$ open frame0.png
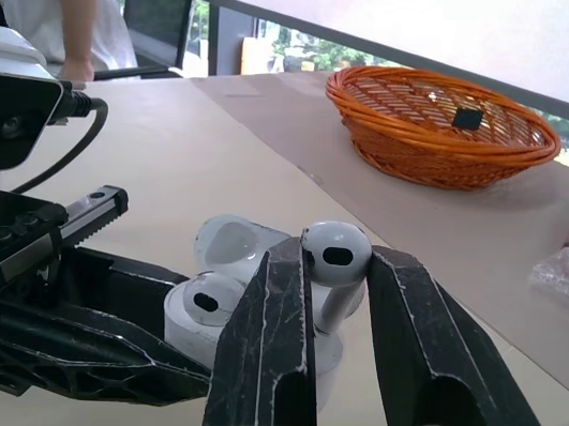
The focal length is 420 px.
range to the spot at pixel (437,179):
16.8 inches.
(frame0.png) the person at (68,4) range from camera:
35.0 inches.
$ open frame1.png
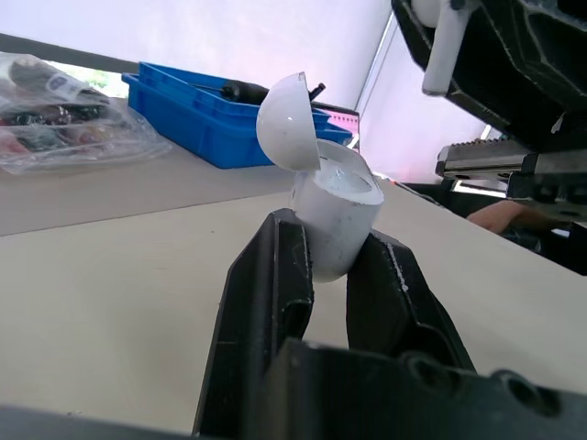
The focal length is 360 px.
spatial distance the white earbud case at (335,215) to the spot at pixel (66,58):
28.5 inches.
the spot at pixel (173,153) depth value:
18.3 inches.
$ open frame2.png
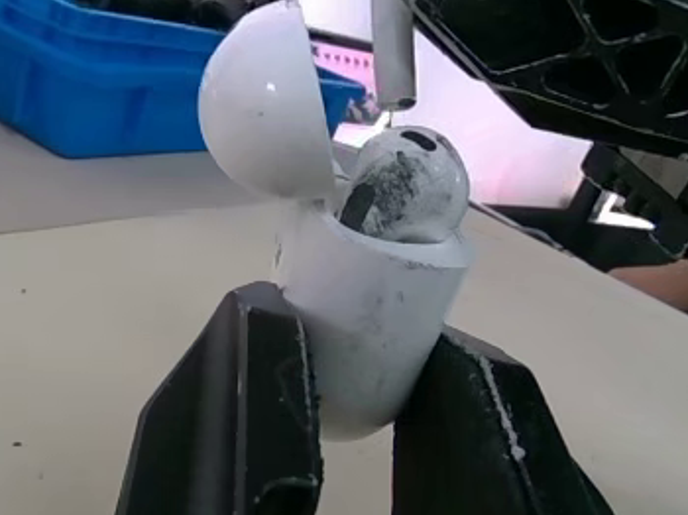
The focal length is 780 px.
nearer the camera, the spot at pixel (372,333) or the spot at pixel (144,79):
The spot at pixel (372,333).
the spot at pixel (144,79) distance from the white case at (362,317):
16.0 inches.
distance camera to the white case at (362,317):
3.1 inches.
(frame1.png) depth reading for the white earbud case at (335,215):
3.0 inches.
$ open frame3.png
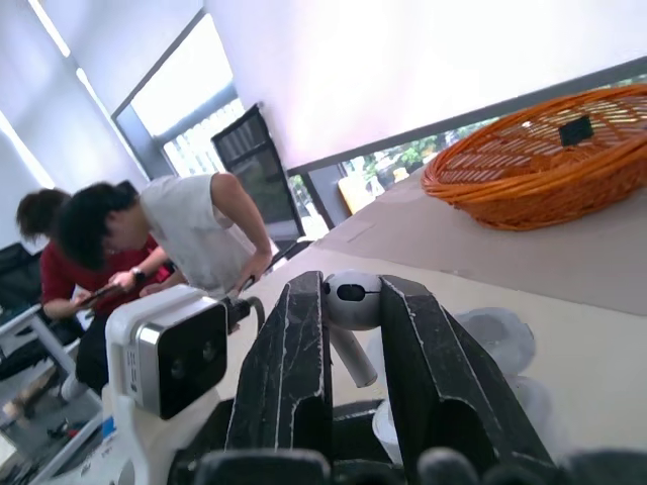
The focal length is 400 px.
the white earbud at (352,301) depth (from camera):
3.7 inches.
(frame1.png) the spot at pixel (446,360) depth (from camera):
2.4 inches.
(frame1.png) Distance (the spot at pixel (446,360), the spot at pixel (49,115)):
15.6 inches.
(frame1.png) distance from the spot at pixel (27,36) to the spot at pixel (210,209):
19.4 inches.
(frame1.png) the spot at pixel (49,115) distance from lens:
13.2 inches.
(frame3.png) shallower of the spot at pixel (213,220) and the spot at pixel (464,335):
The spot at pixel (464,335).
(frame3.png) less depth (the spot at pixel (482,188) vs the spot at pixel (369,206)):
The spot at pixel (482,188).
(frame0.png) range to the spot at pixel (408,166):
16.6 inches.
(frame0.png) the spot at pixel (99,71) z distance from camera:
36.7 inches.
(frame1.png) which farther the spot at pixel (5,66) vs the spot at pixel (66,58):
The spot at pixel (66,58).
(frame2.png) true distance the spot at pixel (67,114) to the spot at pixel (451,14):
15.1 inches.
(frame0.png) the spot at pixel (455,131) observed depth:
21.1 inches.
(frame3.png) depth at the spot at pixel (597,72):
25.3 inches.
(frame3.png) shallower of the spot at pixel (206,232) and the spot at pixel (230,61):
The spot at pixel (206,232).
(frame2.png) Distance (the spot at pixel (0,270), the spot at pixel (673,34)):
10.8 inches.
